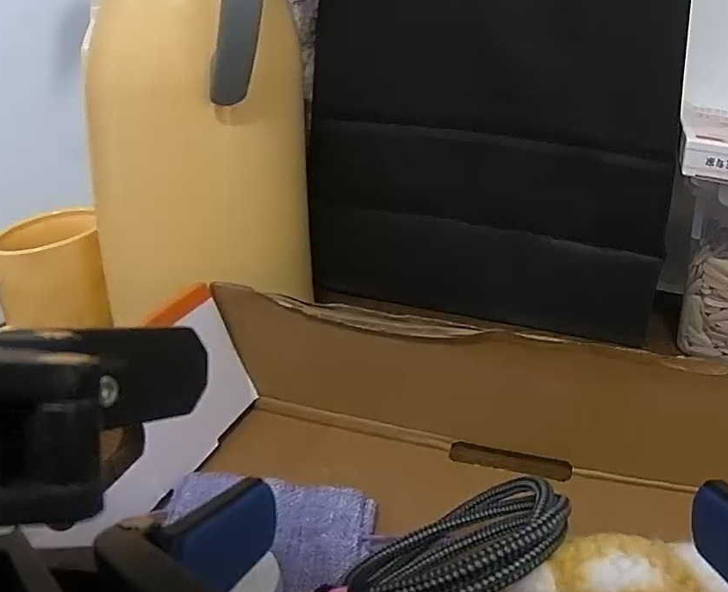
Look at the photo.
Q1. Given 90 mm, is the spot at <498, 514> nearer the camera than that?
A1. No

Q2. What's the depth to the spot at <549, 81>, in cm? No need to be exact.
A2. 37

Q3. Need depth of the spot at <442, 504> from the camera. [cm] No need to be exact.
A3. 27

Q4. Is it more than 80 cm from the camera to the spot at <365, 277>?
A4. No

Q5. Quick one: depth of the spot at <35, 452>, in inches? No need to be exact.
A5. 3

